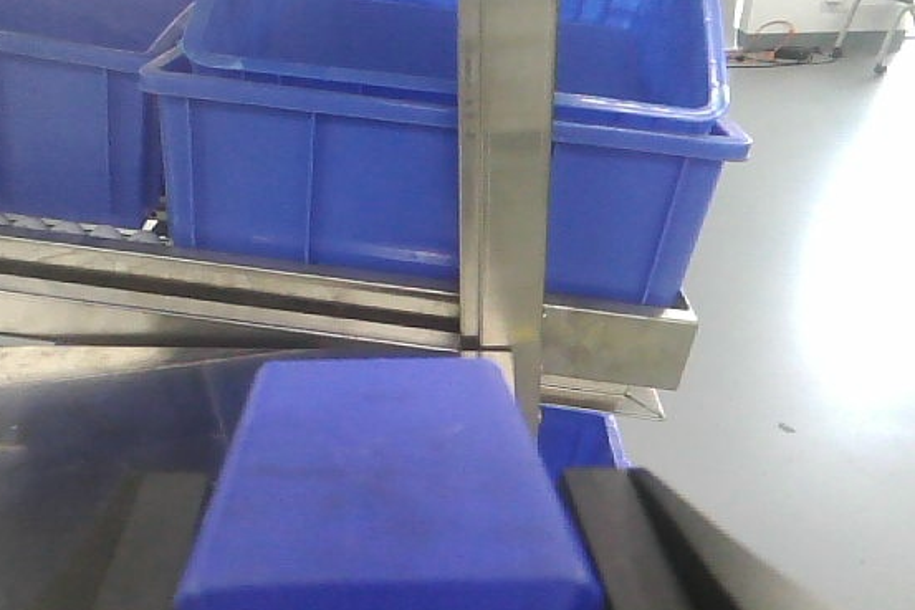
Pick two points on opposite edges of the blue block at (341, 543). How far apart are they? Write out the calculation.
Physical size ≈ 3.9 cm
Endpoints: (197, 543), (579, 543)
Size in the image = 579 - 197 = 382 px
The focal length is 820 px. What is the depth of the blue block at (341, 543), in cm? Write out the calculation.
Distance from the camera = focal length × physical size / size in the image = 820 × 3.9 / 382 = 8.4 cm
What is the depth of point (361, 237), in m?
0.692
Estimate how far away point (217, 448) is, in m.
0.543
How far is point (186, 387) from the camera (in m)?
0.612
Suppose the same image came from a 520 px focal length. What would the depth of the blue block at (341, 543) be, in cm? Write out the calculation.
Distance from the camera = focal length × physical size / size in the image = 520 × 3.9 / 382 = 5.3 cm
